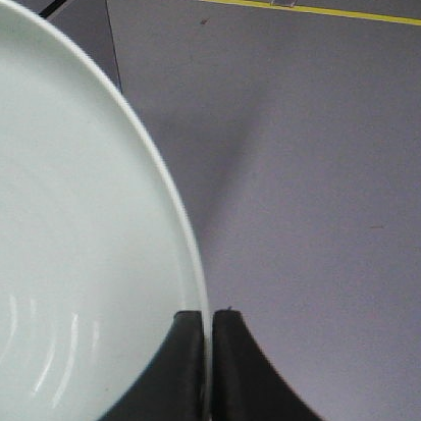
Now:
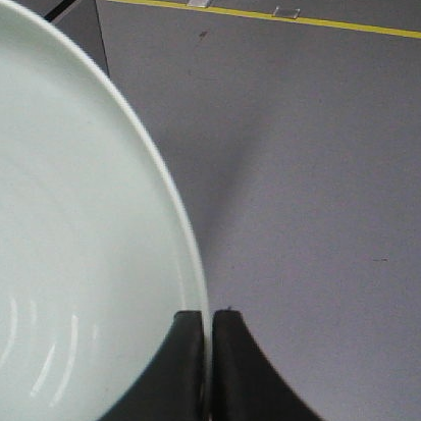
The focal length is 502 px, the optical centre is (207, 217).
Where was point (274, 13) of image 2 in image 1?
[272, 2]
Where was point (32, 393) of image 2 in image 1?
moved
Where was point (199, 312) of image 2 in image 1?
on the gripper
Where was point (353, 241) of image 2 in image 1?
[350, 211]
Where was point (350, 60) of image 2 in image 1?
[345, 46]
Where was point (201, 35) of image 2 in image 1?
[202, 22]
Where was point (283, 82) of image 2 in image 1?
[281, 66]
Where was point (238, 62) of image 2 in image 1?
[237, 48]
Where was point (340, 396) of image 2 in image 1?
[341, 348]
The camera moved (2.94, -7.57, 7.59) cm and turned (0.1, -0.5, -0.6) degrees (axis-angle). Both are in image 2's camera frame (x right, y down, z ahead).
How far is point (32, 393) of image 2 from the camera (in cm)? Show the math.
In image 1: it moved, so can't triangulate
Depth by eye ≈ 15.7 cm
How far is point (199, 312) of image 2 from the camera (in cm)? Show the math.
In image 1: it moves with the camera, so can't triangulate
Depth by eye ≈ 11.5 cm
